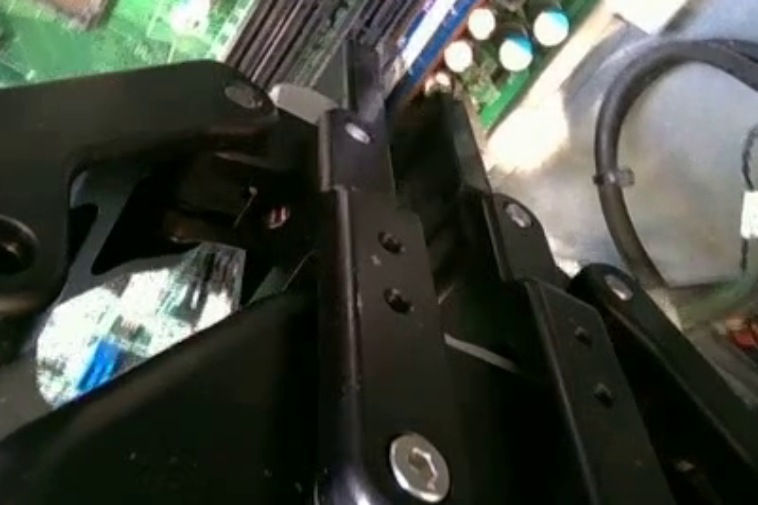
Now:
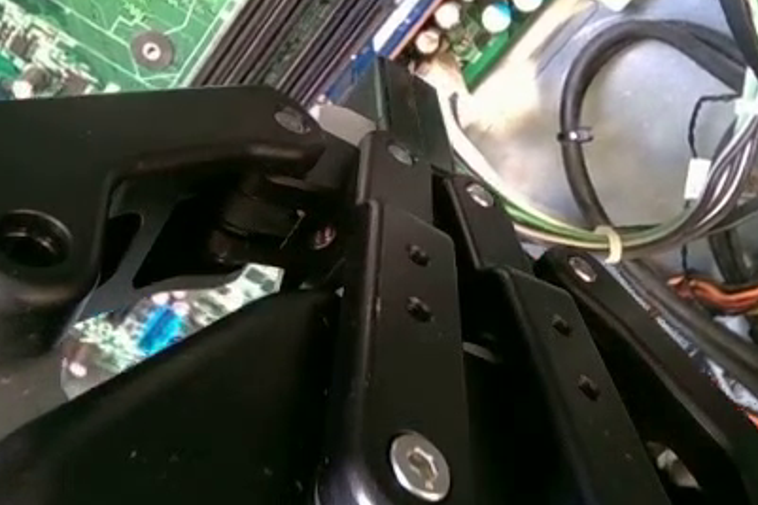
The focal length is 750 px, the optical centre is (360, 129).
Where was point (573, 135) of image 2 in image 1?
[611, 177]
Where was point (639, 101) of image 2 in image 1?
[684, 131]
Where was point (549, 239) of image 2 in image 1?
hidden
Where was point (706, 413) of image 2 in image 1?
on the gripper
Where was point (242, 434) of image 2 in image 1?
on the gripper
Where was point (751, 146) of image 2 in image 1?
out of view
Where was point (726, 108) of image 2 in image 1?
out of view
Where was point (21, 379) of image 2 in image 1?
on the gripper
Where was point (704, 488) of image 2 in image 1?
on the gripper
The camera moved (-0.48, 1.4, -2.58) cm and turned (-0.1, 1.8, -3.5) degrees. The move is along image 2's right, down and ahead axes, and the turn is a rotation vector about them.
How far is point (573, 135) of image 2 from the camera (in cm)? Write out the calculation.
Same point in image 1: (611, 177)
Lens distortion: small
Corrected for the turn = (611, 177) rotated by (0.1, -1.8, 3.5) degrees = (582, 190)
Disparity in y = 190 - 135 = 55 px
Pixels from centre = 190 - 129 = 61 px
Depth = (focal length * move down - pixels from centre * move ahead) / disparity = (750 * 1.4 - 61 * (-2.58)) / 55 = (1050 - (-157.38)) / 55 = 1207.38 / 55 = 22.0 cm
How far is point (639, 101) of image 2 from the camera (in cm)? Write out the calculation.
Same point in image 1: (684, 131)
Lens distortion: small
Corrected for the turn = (684, 131) rotated by (0.1, -1.8, 3.5) degrees = (656, 148)
Disparity in y = 148 - 101 = 47 px
Pixels from centre = 148 - 129 = 19 px
Depth = (focal length * move down - pixels from centre * move ahead) / disparity = (750 * 1.4 - 19 * (-2.58)) / 47 = (1050 - (-49.02)) / 47 = 1099.02 / 47 = 23.4 cm
